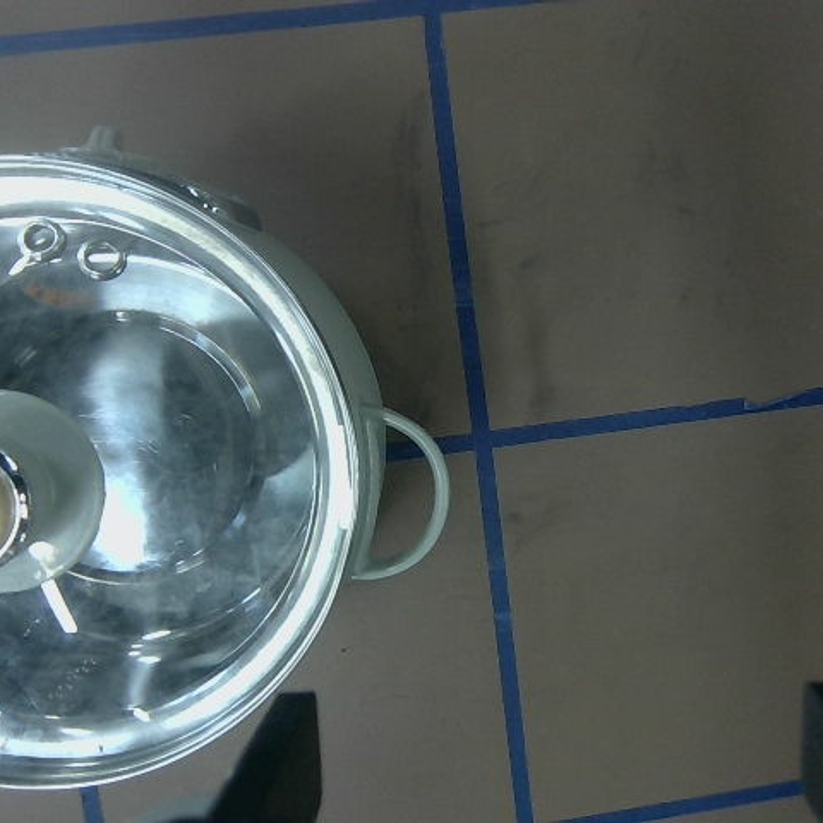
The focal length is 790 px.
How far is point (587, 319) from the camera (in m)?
0.45
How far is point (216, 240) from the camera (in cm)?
30.0
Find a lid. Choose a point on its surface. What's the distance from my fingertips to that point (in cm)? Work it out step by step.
Where the fingertips would meet: pixel (554, 704), depth ≈ 16.0 cm
Lid: pixel (201, 429), depth ≈ 35.2 cm
Ahead = object depth - fingertip depth = 35.2 - 16.0 = 19.2 cm
Right of the fingertips ≈ -14.4 cm
Down from the fingertips ≈ -5.0 cm
Total distance = sqrt(ahead^2 + right^2 + down^2) = sqrt(19.2^2 + (-14.4)^2 + (-5.0)^2) = 24.5 cm
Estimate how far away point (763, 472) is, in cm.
46.2
